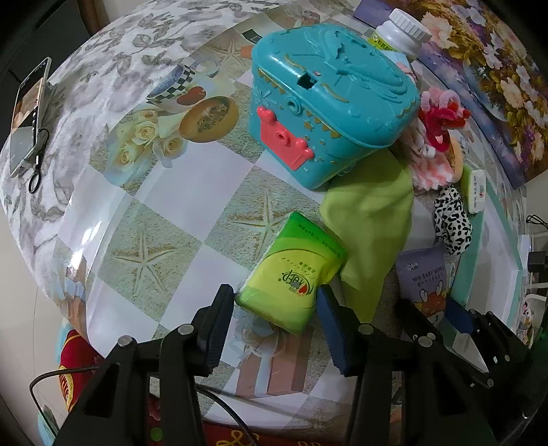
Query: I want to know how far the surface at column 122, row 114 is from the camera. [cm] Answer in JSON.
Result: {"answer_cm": 13.2}
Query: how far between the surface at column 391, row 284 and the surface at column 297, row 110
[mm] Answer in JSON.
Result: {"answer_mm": 155}
